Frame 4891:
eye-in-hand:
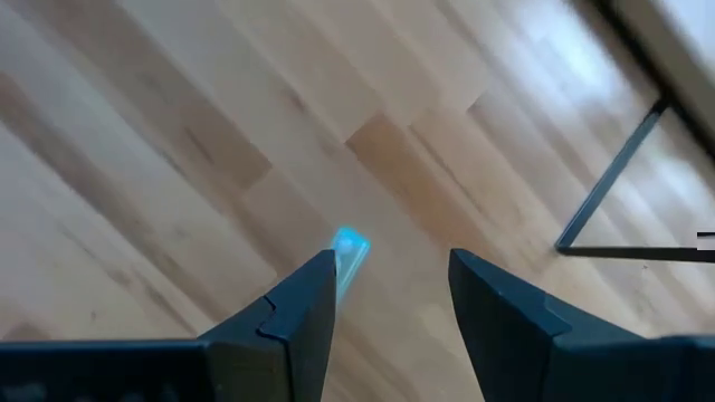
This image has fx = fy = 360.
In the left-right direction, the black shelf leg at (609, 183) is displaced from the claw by 0.205 meters to the right.
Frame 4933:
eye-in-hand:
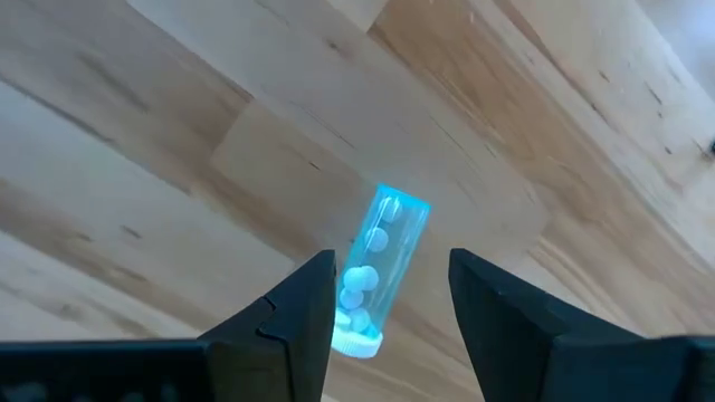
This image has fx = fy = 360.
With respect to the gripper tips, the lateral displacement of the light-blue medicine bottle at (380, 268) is 0.005 meters to the left.
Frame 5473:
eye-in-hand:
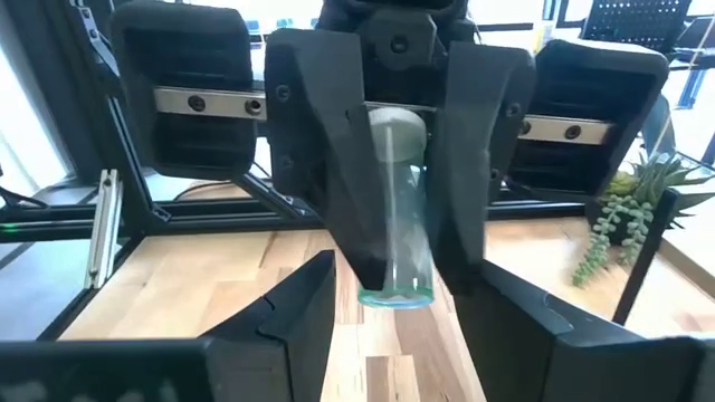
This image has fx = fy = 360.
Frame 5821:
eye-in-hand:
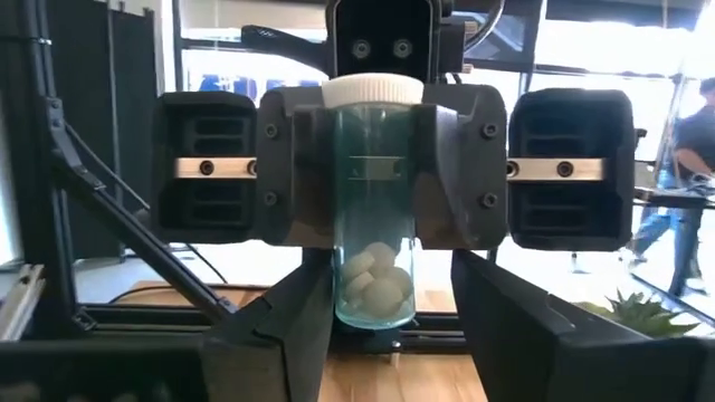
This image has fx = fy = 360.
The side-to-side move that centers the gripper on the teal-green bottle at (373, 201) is 0.008 meters to the left.
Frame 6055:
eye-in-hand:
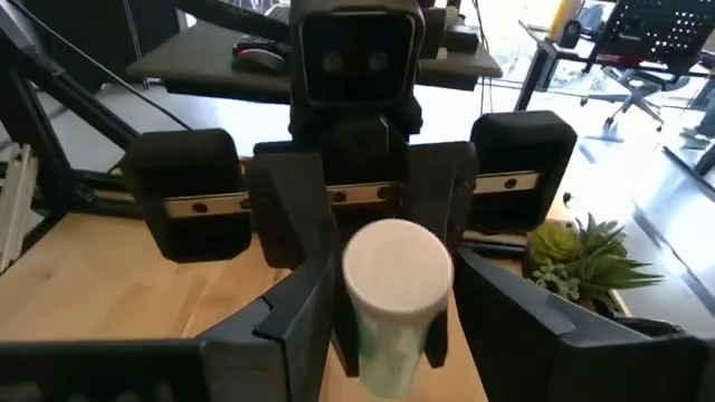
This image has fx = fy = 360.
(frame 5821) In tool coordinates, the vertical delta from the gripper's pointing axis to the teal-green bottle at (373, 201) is 0.022 meters up.
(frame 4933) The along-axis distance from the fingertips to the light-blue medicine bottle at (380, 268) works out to 0.031 meters.
